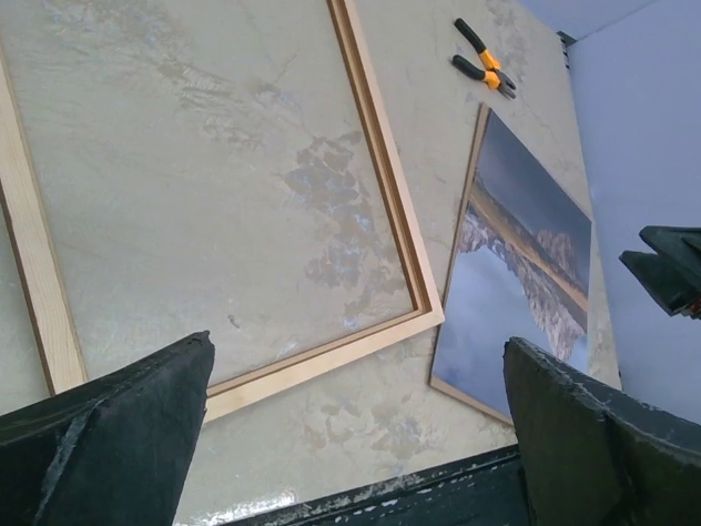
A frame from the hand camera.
Work out how far left or right the wooden strip near 46,295 is from the claw. [centimetres]
=> Left by 19 centimetres
